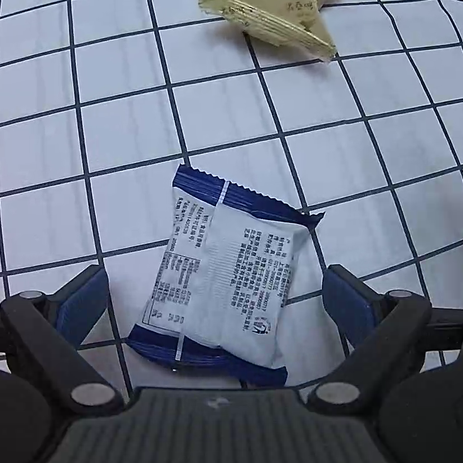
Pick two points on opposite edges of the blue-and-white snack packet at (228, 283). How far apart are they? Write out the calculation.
True span ≈ 7.4 cm
Edges: (204, 368), (255, 192)
Span in the image = √((255 - 204)² + (368 - 192)²) = 183 px
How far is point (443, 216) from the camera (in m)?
0.187
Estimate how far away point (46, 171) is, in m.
0.187
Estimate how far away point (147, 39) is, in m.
0.215
